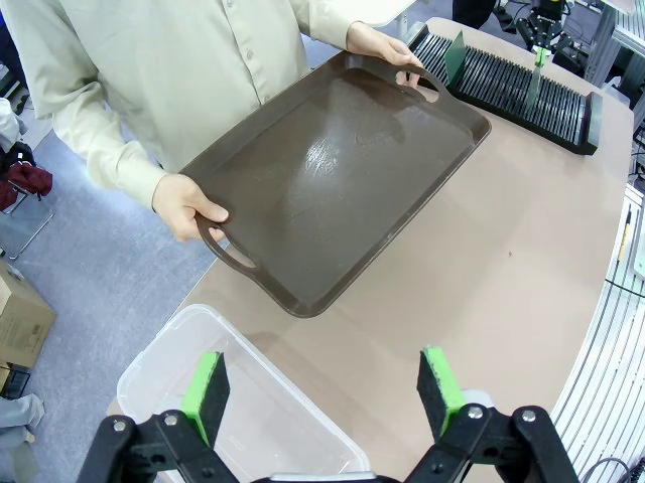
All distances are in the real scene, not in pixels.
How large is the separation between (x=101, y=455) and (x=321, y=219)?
1.318ft

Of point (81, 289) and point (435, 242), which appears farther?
point (81, 289)

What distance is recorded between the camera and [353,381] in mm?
493

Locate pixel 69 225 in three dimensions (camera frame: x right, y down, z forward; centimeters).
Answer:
(-147.2, -12.2, 176.5)

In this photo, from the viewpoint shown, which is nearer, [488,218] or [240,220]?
[240,220]

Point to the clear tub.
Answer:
[192, 337]

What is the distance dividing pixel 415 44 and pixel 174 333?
2.511ft

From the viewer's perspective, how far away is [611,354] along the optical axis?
556 mm

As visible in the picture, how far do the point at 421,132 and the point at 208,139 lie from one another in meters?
0.335

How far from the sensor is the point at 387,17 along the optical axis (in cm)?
82.6

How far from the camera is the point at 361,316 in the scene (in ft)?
1.735

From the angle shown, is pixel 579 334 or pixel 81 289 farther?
pixel 81 289

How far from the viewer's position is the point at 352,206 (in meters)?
0.464

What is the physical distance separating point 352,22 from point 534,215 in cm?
45.0

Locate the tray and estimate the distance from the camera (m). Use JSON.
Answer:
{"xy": [333, 192], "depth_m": 0.477}

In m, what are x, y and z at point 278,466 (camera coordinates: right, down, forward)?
(-0.063, 0.316, 0.457)

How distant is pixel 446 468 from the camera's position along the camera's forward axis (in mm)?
77

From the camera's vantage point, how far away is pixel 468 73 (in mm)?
677

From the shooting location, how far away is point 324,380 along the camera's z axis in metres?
0.498
